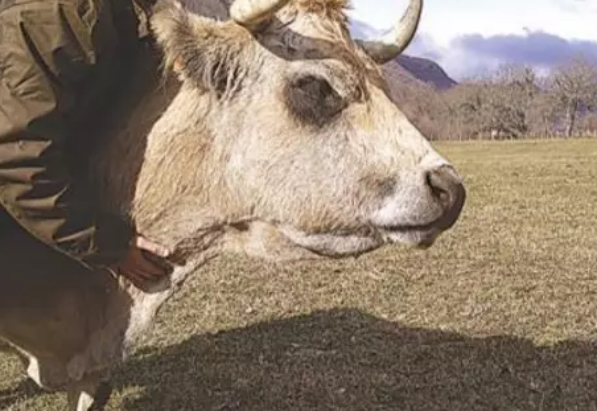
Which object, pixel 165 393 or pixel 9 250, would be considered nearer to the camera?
pixel 9 250

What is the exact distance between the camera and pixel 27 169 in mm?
3233

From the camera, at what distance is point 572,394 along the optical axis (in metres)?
6.95

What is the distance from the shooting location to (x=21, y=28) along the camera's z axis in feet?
10.3

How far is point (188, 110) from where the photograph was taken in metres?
3.86

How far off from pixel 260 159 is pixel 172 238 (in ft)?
1.76

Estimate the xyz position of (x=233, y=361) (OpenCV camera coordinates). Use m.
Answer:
(-0.55, 1.31, 7.77)

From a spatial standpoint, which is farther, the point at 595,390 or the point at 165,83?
the point at 595,390

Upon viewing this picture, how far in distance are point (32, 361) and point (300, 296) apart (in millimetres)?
6107

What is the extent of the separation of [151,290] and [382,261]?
8454 mm

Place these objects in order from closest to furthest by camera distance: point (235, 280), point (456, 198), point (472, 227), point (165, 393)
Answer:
point (456, 198) < point (165, 393) < point (235, 280) < point (472, 227)

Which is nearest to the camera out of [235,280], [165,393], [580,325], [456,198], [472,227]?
[456,198]

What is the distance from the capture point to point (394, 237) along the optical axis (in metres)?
3.75

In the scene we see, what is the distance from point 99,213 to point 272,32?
3.49 feet

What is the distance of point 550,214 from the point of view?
57.7 ft

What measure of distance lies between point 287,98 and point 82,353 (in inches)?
61.0

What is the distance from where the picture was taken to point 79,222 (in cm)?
344

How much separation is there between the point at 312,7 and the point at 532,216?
14.2 metres

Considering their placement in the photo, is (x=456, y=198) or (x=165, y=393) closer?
(x=456, y=198)

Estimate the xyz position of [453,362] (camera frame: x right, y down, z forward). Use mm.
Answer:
(1292, 1308, 7771)

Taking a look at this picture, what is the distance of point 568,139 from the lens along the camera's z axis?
228 ft

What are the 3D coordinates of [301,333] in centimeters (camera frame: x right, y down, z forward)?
(3, 120, 872)

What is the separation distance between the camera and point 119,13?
3439mm
